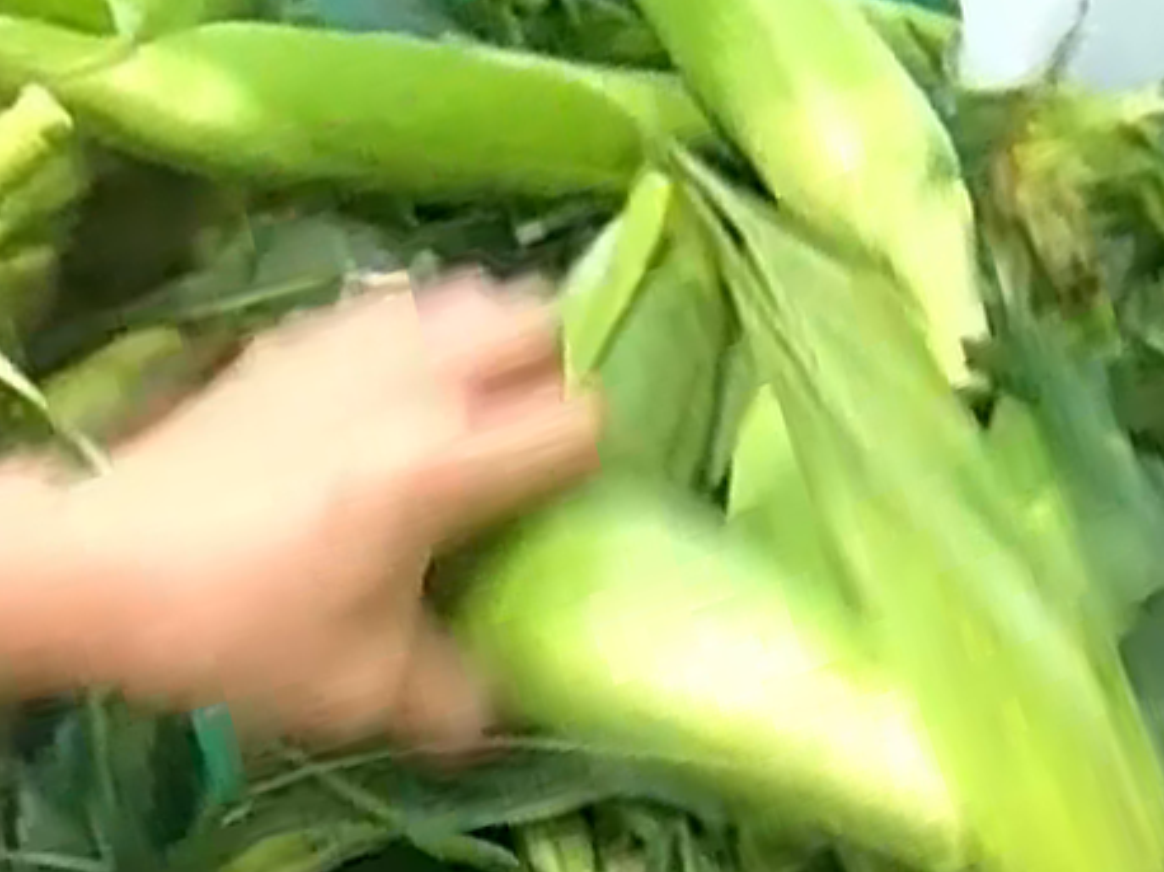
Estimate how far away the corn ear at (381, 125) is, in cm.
65.0
